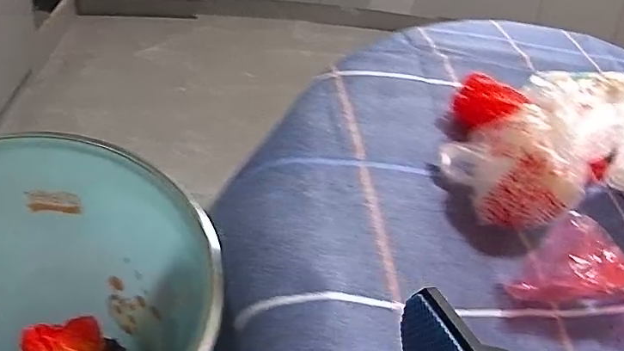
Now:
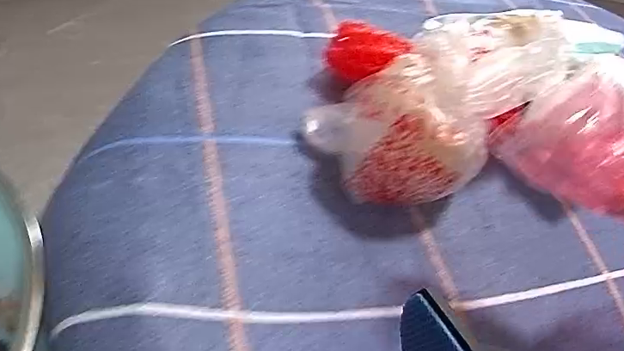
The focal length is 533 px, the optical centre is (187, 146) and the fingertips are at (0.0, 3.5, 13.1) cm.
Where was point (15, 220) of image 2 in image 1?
[185, 221]
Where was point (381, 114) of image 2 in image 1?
[510, 153]
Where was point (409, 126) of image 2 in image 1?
[533, 164]
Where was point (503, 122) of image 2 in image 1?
[595, 167]
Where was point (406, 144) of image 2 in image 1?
[529, 179]
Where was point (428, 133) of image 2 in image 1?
[547, 171]
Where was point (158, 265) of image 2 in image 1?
[337, 263]
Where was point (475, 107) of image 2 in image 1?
[581, 152]
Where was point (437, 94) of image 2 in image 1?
[553, 139]
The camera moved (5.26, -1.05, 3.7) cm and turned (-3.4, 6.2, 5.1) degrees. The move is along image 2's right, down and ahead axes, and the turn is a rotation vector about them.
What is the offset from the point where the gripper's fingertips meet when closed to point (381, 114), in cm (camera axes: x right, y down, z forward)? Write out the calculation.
Same point in image 1: (510, 153)
Lens distortion: too large to triangulate
Depth by eye: about 19.7 cm
Right of the camera: about 7.5 cm
Down from the camera: about -1.2 cm
Offset = (right, down, depth) - fingertips = (7.5, -1.2, 19.7) - (0.0, 3.5, 13.1) = (7.5, -4.7, 6.6) cm
Would the fingertips close on that exact spot? no
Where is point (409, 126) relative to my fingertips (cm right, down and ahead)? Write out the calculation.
Same point in image 1: (533, 164)
Lens distortion: too large to triangulate
Depth by eye: about 18.6 cm
Right of the camera: about 8.3 cm
Down from the camera: about -0.7 cm
Offset = (right, down, depth) - fingertips = (8.3, -0.7, 18.6) - (0.0, 3.5, 13.1) = (8.3, -4.2, 5.5) cm
Would the fingertips close on that exact spot? no
